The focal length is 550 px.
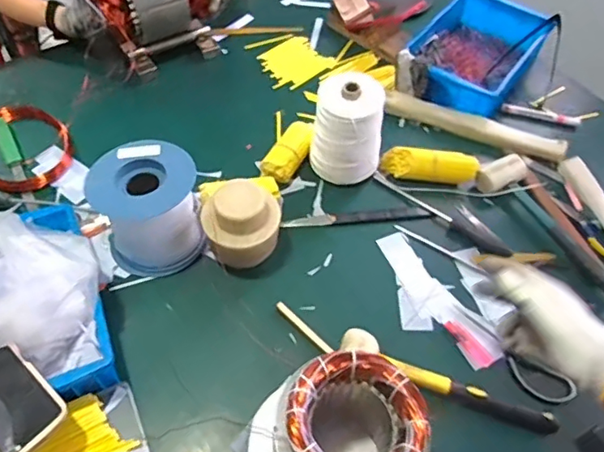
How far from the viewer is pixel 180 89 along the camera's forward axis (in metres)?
1.101

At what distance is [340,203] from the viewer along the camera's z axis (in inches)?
36.51

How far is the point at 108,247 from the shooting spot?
2.848ft

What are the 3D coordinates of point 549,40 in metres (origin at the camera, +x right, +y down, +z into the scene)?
(0.507, -0.382, 1.117)

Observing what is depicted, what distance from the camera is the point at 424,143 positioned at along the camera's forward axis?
105.6cm

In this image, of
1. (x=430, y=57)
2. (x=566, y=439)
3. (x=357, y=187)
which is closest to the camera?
(x=566, y=439)

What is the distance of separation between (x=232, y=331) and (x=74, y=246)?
250 millimetres

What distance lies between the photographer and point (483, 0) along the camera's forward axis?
1180mm

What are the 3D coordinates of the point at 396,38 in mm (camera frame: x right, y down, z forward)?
(205, -407, 1175)

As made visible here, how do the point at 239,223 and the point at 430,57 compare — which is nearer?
the point at 239,223

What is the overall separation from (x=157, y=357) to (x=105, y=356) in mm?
104

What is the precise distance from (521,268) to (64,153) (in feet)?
2.618

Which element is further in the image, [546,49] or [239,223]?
[546,49]

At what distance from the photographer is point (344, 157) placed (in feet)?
2.902

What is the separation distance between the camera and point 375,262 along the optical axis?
0.862 meters

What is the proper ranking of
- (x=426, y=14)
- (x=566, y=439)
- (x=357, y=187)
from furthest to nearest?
(x=426, y=14)
(x=357, y=187)
(x=566, y=439)

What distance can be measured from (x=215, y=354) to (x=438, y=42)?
0.782m

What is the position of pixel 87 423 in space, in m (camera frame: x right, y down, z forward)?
(-0.268, 0.247, 0.687)

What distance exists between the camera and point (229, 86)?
1124mm

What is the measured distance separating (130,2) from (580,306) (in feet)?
3.002

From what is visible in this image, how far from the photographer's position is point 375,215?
908 millimetres

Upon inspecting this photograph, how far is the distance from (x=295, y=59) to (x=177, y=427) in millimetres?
755

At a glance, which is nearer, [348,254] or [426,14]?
[348,254]
